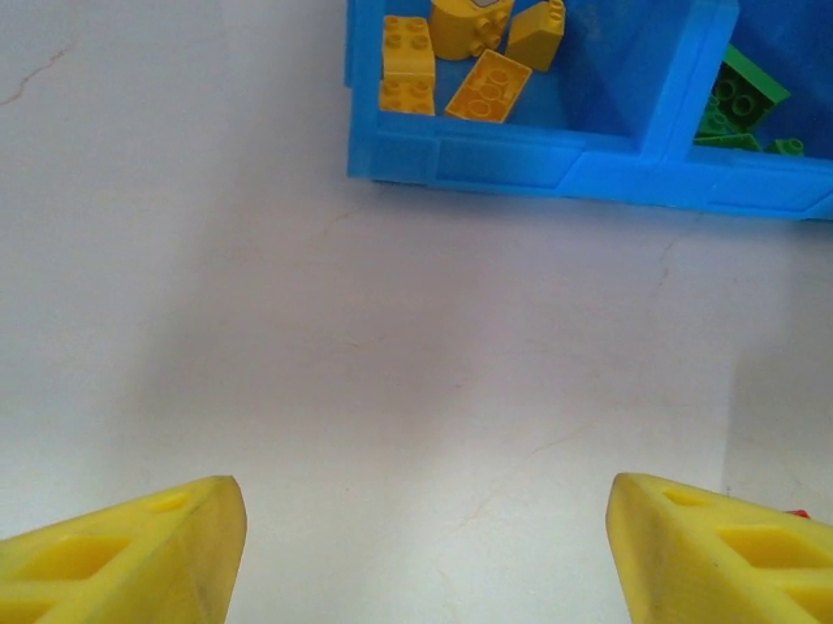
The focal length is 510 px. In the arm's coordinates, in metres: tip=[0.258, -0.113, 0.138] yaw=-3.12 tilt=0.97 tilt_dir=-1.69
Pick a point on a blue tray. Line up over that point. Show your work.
Blue tray: at (641, 109)
Where the gripper would land: (365, 549)
Gap right in the image ≈ 0.119 m
Gap up in the image ≈ 0.192 m
Image right, in the arm's axes = (cos(yaw), sin(yaw)) = (cos(-3.12), sin(-3.12)) = (-1.000, -0.022)
Image up, in the arm's axes = (-sin(yaw), cos(yaw)) = (0.022, -1.000)
Move = gap right × image right + gap up × image up = 0.119 × (-1.000, -0.022) + 0.192 × (0.022, -1.000) = (-0.115, -0.195) m
Goal = tip + move = (0.258, -0.113) + (-0.115, -0.195) = (0.143, -0.308) m
Length of the move = √((-0.115)² + (-0.195)²) = 0.226 m
Lined up before the move (within 0.02 m)? 0.226 ≥ 0.02, so no
